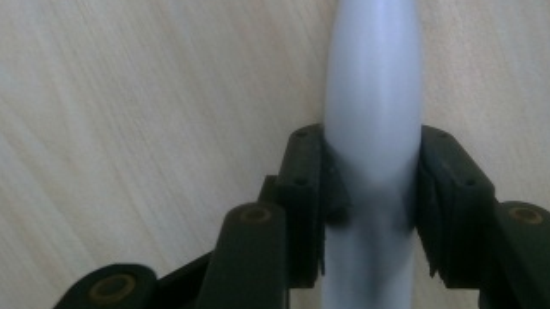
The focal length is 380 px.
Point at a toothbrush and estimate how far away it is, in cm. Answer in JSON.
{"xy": [372, 121], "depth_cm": 8.2}
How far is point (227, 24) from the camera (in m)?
0.105
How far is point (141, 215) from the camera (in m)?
0.118
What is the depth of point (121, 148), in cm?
11.3
